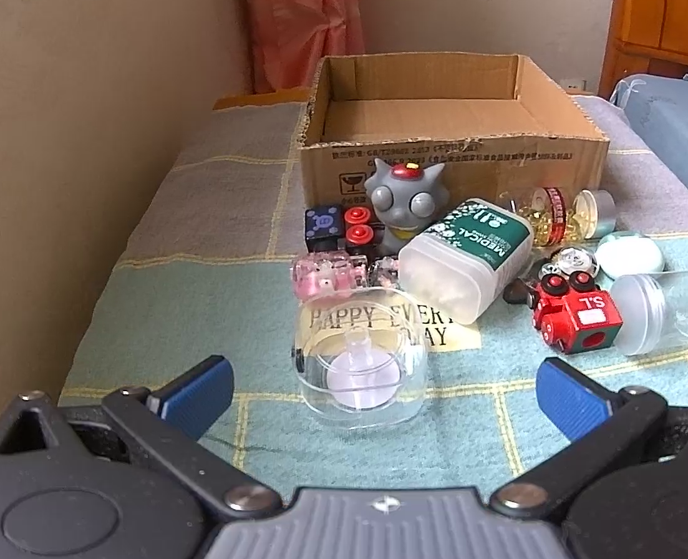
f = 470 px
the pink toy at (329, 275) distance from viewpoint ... 31.2 cm
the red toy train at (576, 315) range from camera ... 26.1 cm
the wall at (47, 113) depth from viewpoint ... 33.5 cm
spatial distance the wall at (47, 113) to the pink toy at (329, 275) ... 29.5 cm
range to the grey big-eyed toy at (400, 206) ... 31.3 cm
